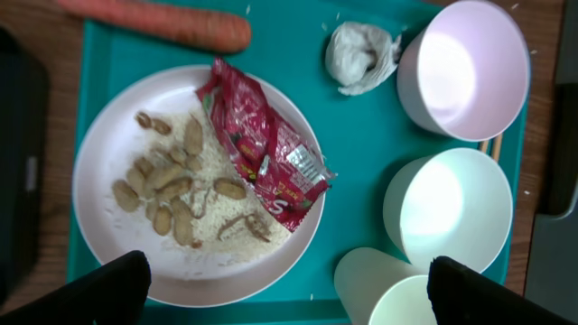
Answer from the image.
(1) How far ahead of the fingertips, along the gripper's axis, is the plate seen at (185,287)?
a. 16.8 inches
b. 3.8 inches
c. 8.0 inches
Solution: b
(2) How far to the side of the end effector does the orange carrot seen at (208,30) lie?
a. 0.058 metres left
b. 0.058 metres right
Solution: a
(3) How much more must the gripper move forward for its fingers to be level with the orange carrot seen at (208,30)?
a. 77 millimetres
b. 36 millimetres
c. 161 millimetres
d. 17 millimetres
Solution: c
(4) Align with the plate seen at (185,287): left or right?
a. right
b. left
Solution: b
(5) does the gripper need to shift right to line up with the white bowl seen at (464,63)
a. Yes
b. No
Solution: a
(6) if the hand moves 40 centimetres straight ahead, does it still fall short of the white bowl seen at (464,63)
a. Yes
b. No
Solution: b
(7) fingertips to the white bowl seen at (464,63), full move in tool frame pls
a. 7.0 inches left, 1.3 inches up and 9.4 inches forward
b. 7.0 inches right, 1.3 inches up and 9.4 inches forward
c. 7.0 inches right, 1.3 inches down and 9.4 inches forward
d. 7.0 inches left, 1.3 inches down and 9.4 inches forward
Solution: b
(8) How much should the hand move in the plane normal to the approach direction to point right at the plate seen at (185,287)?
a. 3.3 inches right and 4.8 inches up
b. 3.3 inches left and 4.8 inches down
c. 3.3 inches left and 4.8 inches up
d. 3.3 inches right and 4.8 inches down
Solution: b
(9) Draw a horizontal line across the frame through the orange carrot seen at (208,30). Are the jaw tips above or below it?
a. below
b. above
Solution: a
